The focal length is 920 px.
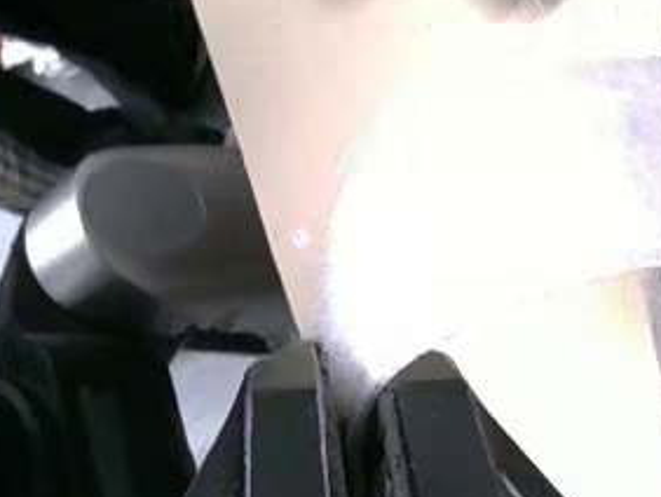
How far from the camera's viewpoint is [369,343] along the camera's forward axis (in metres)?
0.08

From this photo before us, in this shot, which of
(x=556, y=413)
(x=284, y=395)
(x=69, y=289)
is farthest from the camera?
(x=69, y=289)

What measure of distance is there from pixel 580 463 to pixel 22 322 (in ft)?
0.88

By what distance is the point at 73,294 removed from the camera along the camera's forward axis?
379 millimetres

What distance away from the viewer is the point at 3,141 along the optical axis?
909mm

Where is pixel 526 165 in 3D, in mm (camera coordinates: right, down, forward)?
(16, -7, 78)

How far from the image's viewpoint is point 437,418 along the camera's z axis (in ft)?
0.26

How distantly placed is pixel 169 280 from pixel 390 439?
319mm

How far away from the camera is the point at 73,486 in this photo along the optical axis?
0.28 metres

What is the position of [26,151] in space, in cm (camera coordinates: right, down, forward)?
(-31.9, -10.1, 93.4)

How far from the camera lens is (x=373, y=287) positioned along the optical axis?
8.1 cm

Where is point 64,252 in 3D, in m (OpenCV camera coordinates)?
(-0.113, 0.002, 0.378)

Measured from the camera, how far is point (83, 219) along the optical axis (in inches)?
14.90

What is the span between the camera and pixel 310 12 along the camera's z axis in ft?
0.80

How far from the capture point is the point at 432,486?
71 millimetres

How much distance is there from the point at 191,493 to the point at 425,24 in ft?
0.56

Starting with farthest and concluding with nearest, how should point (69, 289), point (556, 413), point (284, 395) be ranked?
point (69, 289), point (556, 413), point (284, 395)

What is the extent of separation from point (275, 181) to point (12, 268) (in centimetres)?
20.8

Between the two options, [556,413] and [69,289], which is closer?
[556,413]

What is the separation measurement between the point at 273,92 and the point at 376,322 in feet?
0.56

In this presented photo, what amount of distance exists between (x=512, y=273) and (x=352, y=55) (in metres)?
0.17
